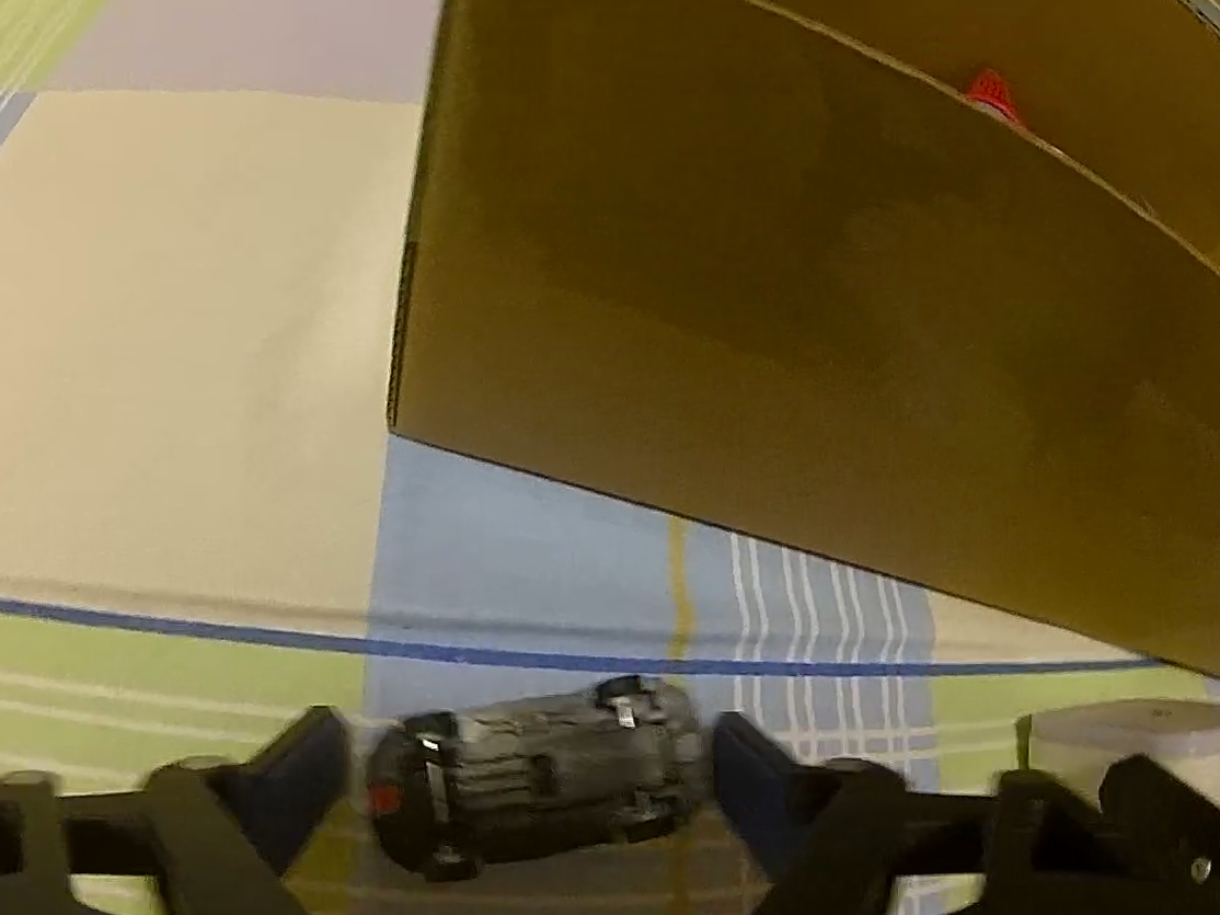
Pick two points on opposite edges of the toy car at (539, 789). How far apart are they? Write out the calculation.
True size: about 3.1 cm
Endpoints: (523, 701), (551, 854)
Size in pixels = sqrt((551 - 523)^2 + (854 - 701)^2) = 156 px
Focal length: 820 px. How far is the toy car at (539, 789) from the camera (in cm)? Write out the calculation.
Distance = focal length * true size / size in pixels = 820 * 3.1 / 156 = 16.3 cm
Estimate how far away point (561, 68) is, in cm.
9.1
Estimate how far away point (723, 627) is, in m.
0.19
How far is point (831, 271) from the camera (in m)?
0.11
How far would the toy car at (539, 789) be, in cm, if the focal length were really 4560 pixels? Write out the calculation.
Distance = focal length * true size / size in pixels = 4560 * 3.1 / 156 = 90.6 cm
